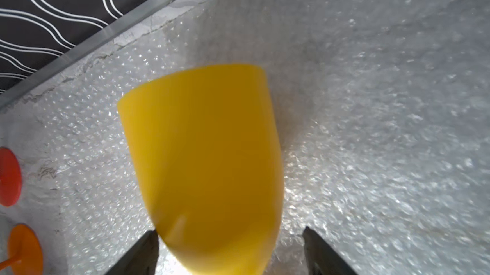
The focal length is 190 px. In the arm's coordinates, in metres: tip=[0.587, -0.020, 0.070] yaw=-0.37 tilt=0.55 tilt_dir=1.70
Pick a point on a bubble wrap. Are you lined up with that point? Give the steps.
Bubble wrap: pixel (382, 52)
Going straight down, the gripper lands at: (255, 207)
Error right in the picture ~ 0.082 m
Error up in the picture ~ 0.101 m
Picture right, in the arm's axes = (cos(yaw), sin(yaw)) = (cos(-0.37), sin(-0.37)) = (0.932, -0.362)
Picture up, in the arm's axes = (-sin(yaw), cos(yaw)) = (0.362, 0.932)
Move = error right * picture right + error up * picture up = 0.082 * (0.932, -0.362) + 0.101 * (0.362, 0.932) = (0.113, 0.064) m
Target = tip + move = (0.587, -0.020) + (0.113, 0.064) = (0.700, 0.044) m
Length of the move = sqrt(0.113**2 + 0.064**2) = 0.130 m
Lined up (within 0.02 m)? 0.130 >= 0.02, so no
